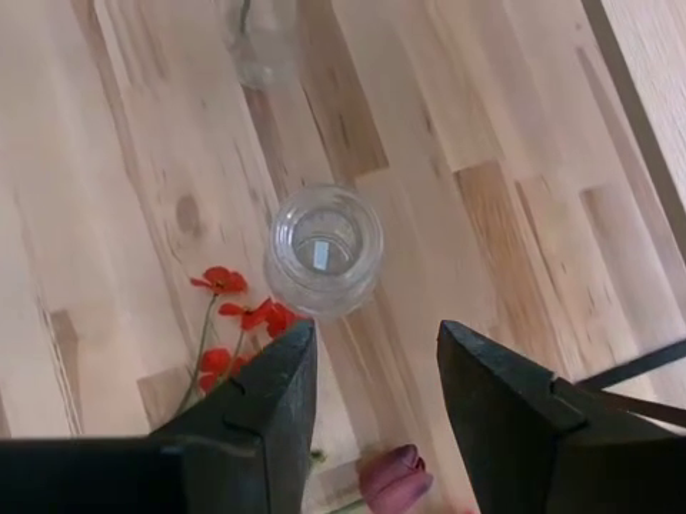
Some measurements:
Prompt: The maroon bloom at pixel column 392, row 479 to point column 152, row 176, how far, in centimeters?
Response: A string stretched from the maroon bloom at pixel column 392, row 479 to point column 152, row 176 would measure 26.9 centimeters.

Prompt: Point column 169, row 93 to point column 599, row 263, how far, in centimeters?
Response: A string stretched from point column 169, row 93 to point column 599, row 263 would measure 35.3 centimeters.

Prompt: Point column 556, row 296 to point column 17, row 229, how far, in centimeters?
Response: A string stretched from point column 556, row 296 to point column 17, row 229 would measure 39.8 centimeters.

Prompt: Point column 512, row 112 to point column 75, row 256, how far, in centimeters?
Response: A string stretched from point column 512, row 112 to point column 75, row 256 would measure 34.7 centimeters.

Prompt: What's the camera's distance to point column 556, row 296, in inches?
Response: From the lens, point column 556, row 296 is about 13.8 inches away.

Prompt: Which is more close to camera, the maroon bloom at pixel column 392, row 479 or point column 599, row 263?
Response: When the maroon bloom at pixel column 392, row 479 and point column 599, row 263 are compared by distance to the camera, the closer is the maroon bloom at pixel column 392, row 479.

